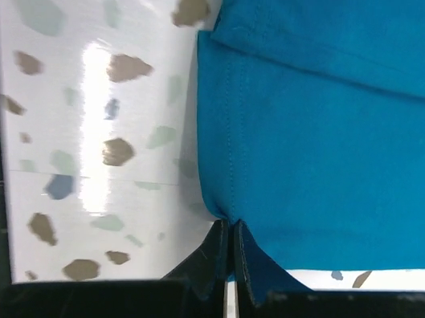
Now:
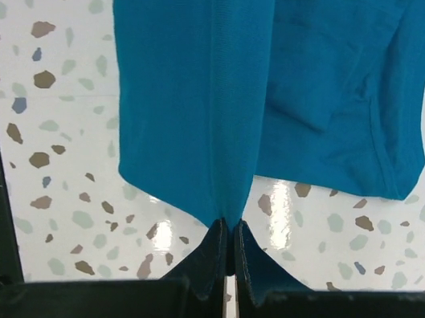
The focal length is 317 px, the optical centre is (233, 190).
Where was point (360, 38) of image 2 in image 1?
out of view
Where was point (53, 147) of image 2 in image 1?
[109, 254]
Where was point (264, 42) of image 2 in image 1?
moved
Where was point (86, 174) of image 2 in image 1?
hidden
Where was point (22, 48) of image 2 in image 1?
[85, 95]
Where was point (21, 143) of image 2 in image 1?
[53, 244]
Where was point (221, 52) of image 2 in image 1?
moved
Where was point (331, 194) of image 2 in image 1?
out of view
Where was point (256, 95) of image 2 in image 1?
moved
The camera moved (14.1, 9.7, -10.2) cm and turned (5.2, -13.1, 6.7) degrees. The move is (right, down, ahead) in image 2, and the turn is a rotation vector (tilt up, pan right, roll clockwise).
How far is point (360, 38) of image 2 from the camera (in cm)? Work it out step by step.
Match in image 1: out of view, so can't triangulate
Depth by eye ≈ 25.9 cm
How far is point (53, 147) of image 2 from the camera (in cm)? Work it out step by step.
Match in image 1: (109, 254)
Lens distortion: small
With the camera's turn undone = (109, 254) rotated by (-5.2, 13.1, -6.7) degrees = (194, 290)
Shift in y = 290 - 147 = 143 px
Pixels from centre = 290 - 190 = 100 px
Depth = (focal length · move down - pixels from centre · move ahead) / shift = (317 · 9.7 - 100 · (-10.2)) / 143 = (3074.9 - (-1020)) / 143 = 4094.9 / 143 = 28.6 cm
